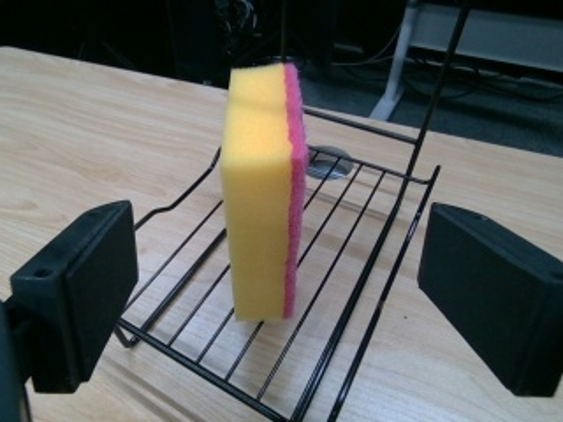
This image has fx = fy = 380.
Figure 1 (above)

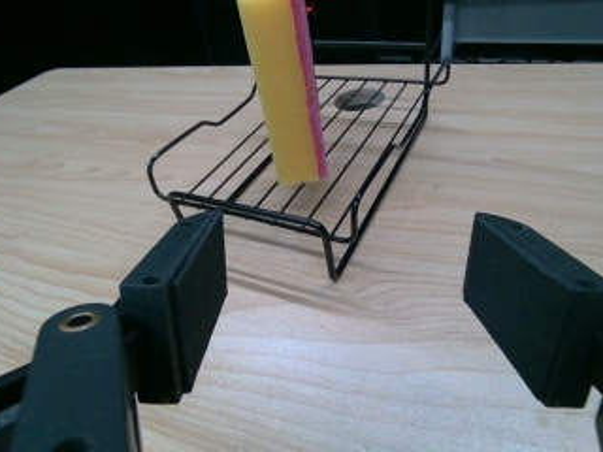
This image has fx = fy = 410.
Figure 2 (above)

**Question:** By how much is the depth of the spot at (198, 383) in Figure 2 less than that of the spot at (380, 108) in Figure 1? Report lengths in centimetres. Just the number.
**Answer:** 131

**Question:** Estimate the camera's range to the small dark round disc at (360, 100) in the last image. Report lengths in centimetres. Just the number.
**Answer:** 40

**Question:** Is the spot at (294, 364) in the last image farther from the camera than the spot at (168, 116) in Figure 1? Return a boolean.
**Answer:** false

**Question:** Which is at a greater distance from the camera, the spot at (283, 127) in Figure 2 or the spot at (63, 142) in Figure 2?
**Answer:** spot at (63, 142) in Figure 2

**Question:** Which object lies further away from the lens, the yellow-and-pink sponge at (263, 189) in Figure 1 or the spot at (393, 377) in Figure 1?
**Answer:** spot at (393, 377) in Figure 1

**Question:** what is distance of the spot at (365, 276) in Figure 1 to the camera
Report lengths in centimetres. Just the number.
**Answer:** 26

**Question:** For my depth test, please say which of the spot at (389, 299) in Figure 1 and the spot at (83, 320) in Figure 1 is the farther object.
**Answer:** spot at (389, 299) in Figure 1

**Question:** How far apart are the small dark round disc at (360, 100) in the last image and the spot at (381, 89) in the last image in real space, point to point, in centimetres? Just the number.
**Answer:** 2

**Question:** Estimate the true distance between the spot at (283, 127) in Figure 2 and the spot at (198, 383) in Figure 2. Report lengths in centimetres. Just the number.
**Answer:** 14

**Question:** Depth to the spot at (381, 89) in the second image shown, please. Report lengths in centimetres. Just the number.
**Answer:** 39

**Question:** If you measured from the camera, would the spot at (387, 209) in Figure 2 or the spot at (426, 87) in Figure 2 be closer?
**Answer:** spot at (387, 209) in Figure 2

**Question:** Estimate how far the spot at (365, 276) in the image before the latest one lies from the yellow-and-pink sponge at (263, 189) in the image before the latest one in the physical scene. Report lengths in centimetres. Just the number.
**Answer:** 15

